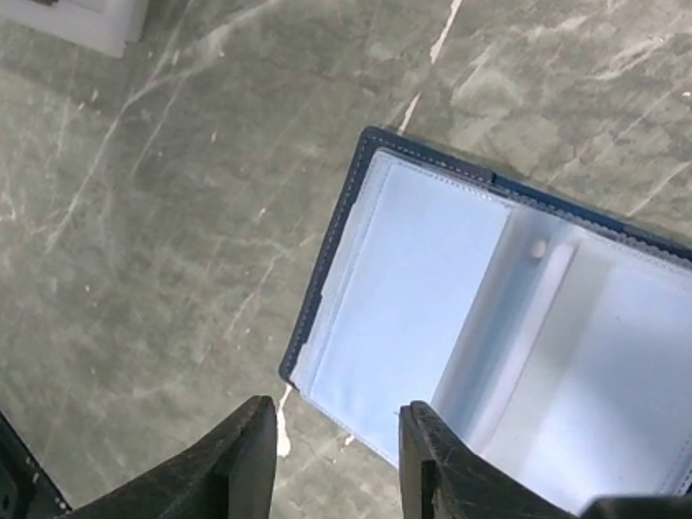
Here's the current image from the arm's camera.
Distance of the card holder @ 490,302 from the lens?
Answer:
roughly 7.9 inches
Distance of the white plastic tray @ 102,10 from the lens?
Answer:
roughly 12.2 inches
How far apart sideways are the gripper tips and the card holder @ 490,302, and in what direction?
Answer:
right: 1.7 inches
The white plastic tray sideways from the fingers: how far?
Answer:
left: 4.8 inches
